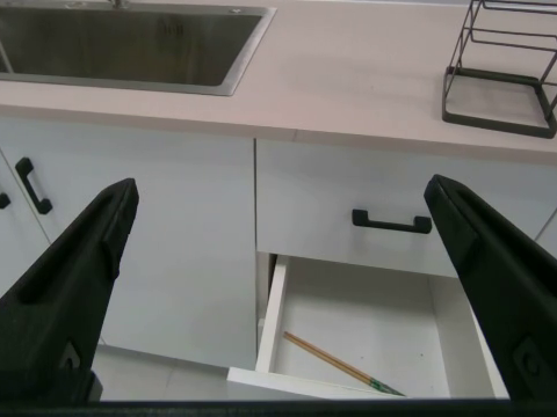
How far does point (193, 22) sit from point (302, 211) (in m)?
0.528

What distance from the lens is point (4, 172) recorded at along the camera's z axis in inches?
22.41

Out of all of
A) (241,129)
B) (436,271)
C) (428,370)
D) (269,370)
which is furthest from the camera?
(428,370)

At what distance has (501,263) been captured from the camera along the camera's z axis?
95 millimetres

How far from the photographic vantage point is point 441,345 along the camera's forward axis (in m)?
0.684

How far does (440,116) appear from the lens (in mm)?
474

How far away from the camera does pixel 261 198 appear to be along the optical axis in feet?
1.749

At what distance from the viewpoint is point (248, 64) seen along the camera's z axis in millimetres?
588

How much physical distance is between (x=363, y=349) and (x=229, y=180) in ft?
1.307

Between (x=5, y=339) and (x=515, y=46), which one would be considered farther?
(x=515, y=46)

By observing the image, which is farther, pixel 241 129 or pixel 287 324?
pixel 287 324

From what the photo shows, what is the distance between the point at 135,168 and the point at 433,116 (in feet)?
1.304

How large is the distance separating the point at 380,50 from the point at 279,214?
1.105 ft

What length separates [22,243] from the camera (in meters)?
0.684

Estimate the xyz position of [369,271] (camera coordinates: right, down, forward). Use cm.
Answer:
(18.8, 13.3, 80.2)

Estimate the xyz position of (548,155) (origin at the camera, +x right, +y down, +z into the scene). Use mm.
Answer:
(290, -57, 426)

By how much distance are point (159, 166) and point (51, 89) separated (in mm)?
180

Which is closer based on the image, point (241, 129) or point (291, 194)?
point (241, 129)

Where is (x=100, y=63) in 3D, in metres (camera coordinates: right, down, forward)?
(-0.425, -0.346, 0.884)

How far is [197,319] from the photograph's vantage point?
762 millimetres

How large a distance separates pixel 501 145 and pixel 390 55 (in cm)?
28.2

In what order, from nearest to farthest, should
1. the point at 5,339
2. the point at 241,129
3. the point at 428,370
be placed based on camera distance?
the point at 5,339 → the point at 241,129 → the point at 428,370

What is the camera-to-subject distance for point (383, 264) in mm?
588
